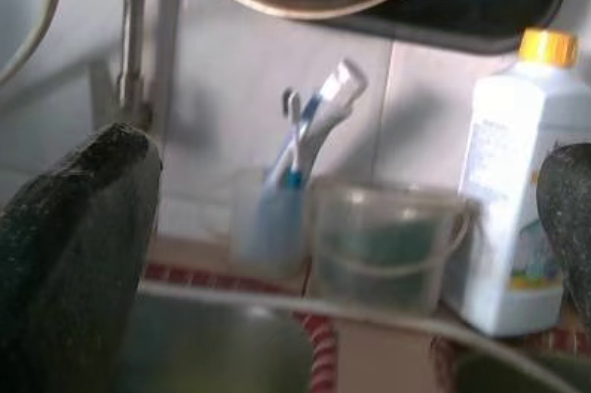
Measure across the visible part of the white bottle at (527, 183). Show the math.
True size ≈ 22.2 cm
Edge pixels: (504, 335), (552, 32)
Apparent size = √((552 - 504)² + (335 - 32)²) = 307 px
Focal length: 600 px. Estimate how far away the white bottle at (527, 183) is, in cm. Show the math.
Distance from the camera = focal length · true size / apparent size = 600 · 22.2 / 307 = 43.4 cm
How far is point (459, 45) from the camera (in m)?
0.49
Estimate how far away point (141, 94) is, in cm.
51.1
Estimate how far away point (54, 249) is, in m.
0.06
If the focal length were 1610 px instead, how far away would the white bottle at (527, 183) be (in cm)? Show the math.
Distance from the camera = focal length · true size / apparent size = 1610 · 22.2 / 307 = 116.4 cm
